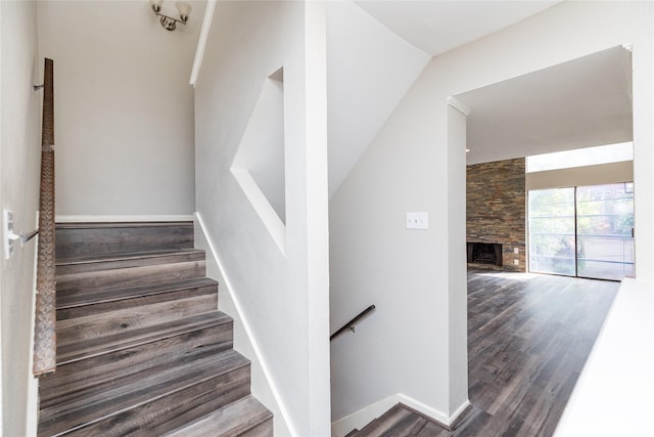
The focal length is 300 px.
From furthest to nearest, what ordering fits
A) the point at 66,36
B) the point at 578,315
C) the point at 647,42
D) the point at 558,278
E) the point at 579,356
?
the point at 558,278 → the point at 578,315 → the point at 579,356 → the point at 66,36 → the point at 647,42

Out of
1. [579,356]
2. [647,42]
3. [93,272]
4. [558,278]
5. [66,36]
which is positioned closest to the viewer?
[647,42]

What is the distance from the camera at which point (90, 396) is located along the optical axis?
140cm

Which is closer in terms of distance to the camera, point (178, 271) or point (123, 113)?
point (178, 271)

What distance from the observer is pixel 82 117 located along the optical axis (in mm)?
2725

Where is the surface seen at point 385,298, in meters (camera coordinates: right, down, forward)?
(0.48, 0.65, 2.45)

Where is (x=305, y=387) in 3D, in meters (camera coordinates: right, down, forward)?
(-0.10, 0.77, 1.38)

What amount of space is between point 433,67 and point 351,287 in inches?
74.4

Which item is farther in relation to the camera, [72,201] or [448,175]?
[72,201]

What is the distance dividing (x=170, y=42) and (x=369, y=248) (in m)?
2.93

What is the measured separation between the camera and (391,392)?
2.41 meters

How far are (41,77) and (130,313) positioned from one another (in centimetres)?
197

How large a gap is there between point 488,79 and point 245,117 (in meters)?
1.50

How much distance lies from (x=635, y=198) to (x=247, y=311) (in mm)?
2004

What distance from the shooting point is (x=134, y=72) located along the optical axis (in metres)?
2.95

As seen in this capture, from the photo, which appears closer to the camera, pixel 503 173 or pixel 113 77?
pixel 113 77

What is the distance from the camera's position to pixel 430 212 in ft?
6.89

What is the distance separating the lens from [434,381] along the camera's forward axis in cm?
210

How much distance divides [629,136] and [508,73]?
256 centimetres

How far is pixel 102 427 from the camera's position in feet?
4.15

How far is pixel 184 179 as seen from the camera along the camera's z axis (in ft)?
10.8

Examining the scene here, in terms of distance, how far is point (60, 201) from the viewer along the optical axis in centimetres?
265

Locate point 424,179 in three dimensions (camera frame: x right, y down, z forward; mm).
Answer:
(690, -275, 2135)
